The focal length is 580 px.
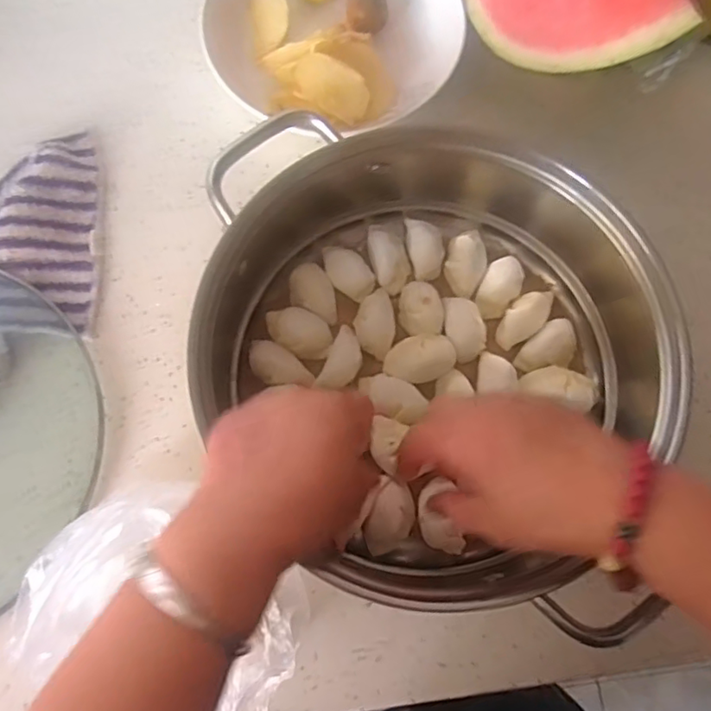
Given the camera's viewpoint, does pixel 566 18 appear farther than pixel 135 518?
Yes

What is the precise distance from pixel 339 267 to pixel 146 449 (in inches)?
7.23

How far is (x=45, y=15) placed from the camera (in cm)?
49.4

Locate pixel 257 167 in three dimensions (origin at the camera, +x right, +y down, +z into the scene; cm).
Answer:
(-7.6, -14.5, 45.4)

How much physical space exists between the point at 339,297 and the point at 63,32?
0.333m

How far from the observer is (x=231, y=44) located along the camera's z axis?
44.0 centimetres

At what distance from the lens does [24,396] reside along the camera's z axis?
0.402 m

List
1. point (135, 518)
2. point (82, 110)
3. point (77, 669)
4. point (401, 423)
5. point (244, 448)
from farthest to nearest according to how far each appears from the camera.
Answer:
point (82, 110)
point (401, 423)
point (135, 518)
point (244, 448)
point (77, 669)

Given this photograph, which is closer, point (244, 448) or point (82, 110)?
point (244, 448)

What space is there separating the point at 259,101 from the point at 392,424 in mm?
257

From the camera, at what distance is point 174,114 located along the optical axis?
1.524ft

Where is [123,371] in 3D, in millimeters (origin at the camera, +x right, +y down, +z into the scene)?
(-164, 12, 409)

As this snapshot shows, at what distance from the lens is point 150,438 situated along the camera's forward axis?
0.398m

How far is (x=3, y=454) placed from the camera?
0.394 m

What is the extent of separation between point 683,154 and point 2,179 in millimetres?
526

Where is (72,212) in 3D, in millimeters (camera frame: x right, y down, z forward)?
(-209, -105, 431)

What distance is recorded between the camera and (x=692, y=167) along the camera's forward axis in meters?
0.459

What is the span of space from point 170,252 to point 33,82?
0.638 ft

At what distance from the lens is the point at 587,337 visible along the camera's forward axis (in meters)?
0.411

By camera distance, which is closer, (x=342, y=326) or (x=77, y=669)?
(x=77, y=669)

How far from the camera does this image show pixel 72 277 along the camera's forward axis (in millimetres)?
419

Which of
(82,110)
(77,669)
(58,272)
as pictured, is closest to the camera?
(77,669)

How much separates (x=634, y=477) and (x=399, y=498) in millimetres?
157
